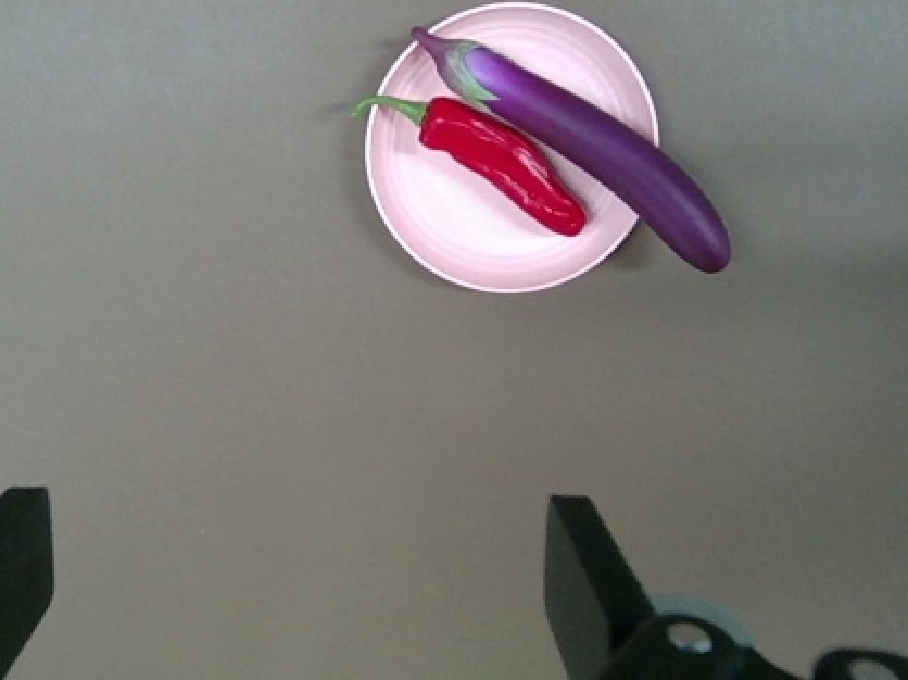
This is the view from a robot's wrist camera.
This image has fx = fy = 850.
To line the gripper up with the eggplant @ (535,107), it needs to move 12.7 centimetres to the right.
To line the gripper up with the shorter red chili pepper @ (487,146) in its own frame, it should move 10.0 centimetres to the right and 8.0 centimetres up.
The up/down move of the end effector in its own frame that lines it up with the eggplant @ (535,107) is 10.5 centimetres up.
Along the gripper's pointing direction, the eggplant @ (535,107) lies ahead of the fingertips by 38.7 centimetres.
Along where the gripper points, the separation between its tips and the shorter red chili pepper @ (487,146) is 40.8 centimetres.
